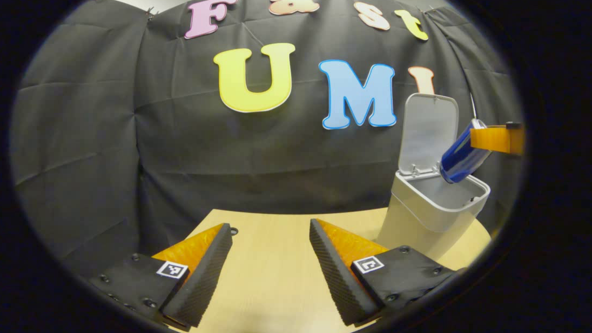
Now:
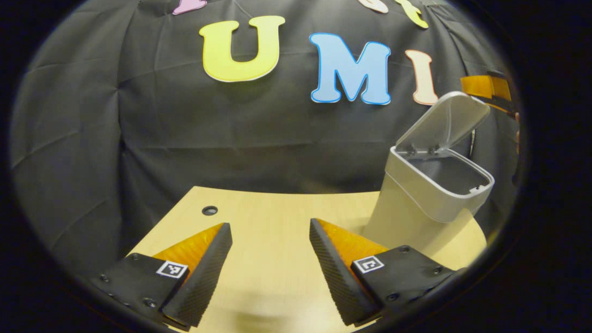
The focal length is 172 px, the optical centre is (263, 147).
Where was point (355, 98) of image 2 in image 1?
[363, 122]
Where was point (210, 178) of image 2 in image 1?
[229, 202]
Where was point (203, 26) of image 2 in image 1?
[217, 54]
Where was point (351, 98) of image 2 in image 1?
[359, 122]
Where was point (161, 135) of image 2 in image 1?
[180, 160]
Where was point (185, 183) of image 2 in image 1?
[204, 206]
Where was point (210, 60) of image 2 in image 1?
[227, 90]
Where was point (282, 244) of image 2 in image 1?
[301, 260]
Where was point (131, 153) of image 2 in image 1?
[150, 177]
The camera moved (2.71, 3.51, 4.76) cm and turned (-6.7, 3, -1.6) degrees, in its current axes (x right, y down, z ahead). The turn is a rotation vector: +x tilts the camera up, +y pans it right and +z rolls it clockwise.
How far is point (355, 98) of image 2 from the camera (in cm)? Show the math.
Match in image 1: (363, 122)
Lens distortion: too large to triangulate
Depth: about 53.4 cm
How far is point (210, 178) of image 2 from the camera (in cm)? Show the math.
Match in image 1: (229, 202)
Lens distortion: too large to triangulate
Depth: about 70.6 cm
